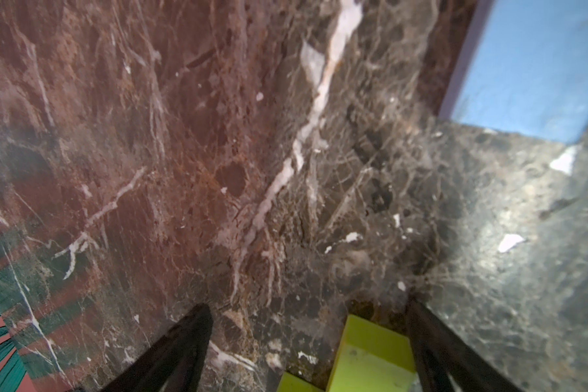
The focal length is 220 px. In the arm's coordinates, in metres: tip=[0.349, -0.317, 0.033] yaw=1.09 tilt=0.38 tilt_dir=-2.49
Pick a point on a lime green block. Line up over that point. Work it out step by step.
Lime green block: pixel (373, 365)
Where the gripper would land: (318, 289)
Offset right in the image ≈ 0.029 m
Offset up in the image ≈ -0.017 m
Image right, in the arm's axes = (cos(yaw), sin(yaw)) = (cos(1.09), sin(1.09)) = (0.462, 0.887)
Image up, in the arm's axes = (-sin(yaw), cos(yaw)) = (-0.887, 0.462)
Move = offset right · image right + offset up · image up = 0.029 · (0.462, 0.887) + (-0.017) · (-0.887, 0.462) = (0.028, 0.018) m
Target = tip + move = (0.349, -0.317) + (0.028, 0.018) = (0.377, -0.299) m
Length of the move = √(0.028² + 0.018²) = 0.033 m
Lined up before moving (within 0.02 m)? 0.033 ≥ 0.02, so no
